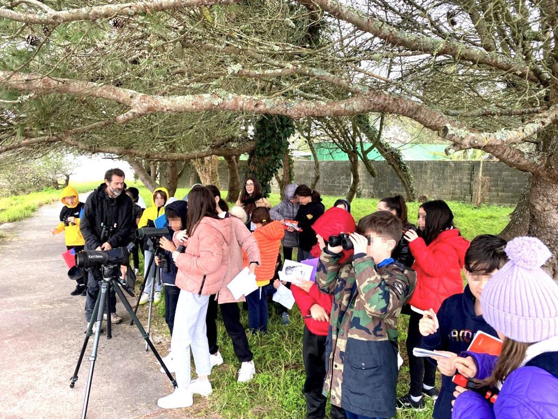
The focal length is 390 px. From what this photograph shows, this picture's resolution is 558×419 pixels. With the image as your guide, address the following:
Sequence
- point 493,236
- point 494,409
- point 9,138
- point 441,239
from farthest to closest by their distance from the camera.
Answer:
point 9,138, point 441,239, point 493,236, point 494,409

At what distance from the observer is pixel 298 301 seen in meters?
2.70

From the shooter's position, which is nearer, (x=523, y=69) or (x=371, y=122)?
(x=523, y=69)

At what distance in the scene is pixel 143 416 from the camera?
114 inches

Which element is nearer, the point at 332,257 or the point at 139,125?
the point at 332,257

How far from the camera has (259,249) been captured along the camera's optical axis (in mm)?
4043

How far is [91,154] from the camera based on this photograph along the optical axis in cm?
727

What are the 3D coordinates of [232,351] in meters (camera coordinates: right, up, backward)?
(-0.46, -1.41, -3.83)

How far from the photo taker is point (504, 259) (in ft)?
6.05

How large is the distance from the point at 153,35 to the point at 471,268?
10.0 feet

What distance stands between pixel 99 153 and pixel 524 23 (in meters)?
6.70

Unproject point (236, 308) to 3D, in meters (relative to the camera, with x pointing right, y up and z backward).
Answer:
(-0.37, -0.87, -3.37)

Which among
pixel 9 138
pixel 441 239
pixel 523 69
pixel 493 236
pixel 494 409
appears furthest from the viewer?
pixel 9 138

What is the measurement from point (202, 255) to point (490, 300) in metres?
2.12

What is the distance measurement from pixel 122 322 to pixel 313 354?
2850mm

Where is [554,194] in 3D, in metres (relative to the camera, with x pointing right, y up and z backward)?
(3.33, 0.18, -4.65)

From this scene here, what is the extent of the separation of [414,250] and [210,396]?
6.51 ft

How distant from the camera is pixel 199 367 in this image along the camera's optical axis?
125 inches

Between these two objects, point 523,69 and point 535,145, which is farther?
point 535,145

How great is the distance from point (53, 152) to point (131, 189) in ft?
5.51

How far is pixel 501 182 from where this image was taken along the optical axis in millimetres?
14664

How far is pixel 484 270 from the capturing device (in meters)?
1.84

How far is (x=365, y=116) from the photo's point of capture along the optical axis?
34.3ft
